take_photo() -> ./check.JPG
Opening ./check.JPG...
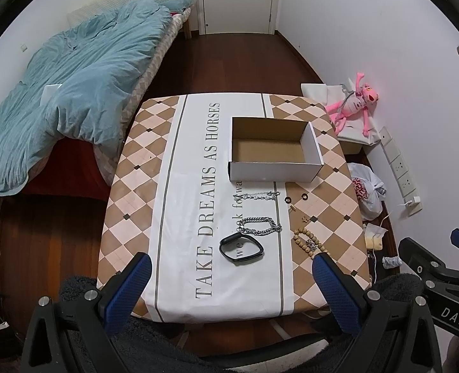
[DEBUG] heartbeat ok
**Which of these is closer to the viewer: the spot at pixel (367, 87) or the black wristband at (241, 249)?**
black wristband at (241, 249)

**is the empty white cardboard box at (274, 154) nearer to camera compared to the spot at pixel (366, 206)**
Yes

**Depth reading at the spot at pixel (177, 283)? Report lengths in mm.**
308

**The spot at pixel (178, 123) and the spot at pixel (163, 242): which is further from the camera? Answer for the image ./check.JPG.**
spot at pixel (178, 123)

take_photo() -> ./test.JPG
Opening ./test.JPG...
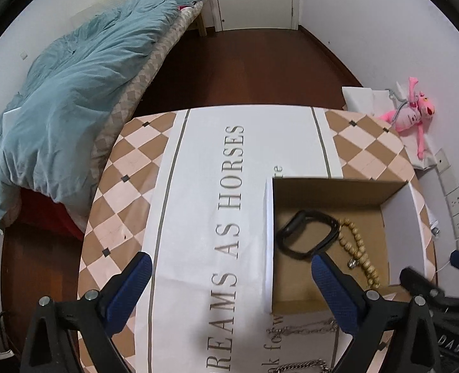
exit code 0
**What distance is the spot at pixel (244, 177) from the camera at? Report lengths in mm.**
262

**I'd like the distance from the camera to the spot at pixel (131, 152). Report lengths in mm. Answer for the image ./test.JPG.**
309

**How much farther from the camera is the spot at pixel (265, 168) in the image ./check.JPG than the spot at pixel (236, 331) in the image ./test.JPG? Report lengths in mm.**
185

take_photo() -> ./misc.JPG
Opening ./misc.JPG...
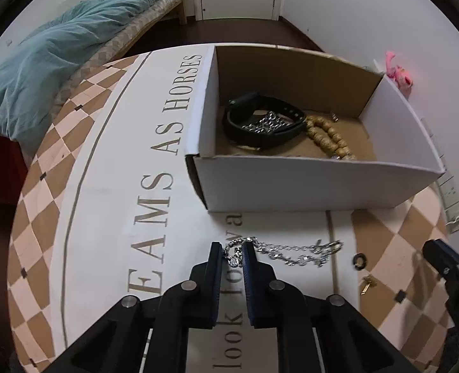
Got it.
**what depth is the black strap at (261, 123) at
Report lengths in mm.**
167

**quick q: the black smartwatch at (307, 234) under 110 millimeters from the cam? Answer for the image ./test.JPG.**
No

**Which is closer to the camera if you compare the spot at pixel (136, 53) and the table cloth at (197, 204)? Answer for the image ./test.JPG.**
table cloth at (197, 204)

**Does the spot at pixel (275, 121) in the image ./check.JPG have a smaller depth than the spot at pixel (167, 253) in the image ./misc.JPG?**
No

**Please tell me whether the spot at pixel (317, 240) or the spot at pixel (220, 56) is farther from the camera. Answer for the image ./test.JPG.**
spot at pixel (220, 56)

